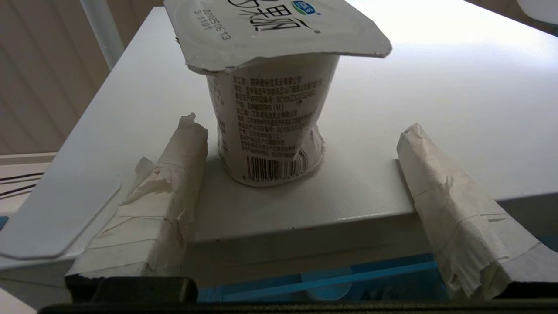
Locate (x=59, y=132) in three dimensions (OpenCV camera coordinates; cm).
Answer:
(-59.5, -6.7, 76.2)

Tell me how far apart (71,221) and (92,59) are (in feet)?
2.282

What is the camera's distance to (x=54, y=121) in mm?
737

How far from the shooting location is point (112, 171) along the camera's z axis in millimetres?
113

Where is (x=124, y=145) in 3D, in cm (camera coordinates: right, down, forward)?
(-6.8, -0.5, 12.5)

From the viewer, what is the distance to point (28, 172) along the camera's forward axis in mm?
766

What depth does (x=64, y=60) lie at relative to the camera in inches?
25.13

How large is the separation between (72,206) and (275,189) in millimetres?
72

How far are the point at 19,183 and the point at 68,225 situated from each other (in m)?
0.887

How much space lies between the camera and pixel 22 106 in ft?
2.299

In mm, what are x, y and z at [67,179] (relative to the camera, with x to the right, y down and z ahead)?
(-81, 9, 108)

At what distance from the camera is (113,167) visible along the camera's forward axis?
114mm

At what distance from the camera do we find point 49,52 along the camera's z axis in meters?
0.623

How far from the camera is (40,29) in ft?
1.935

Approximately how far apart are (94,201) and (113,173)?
1.4 cm

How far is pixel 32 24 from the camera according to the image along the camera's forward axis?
0.583 meters

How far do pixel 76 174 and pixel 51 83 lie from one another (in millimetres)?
746
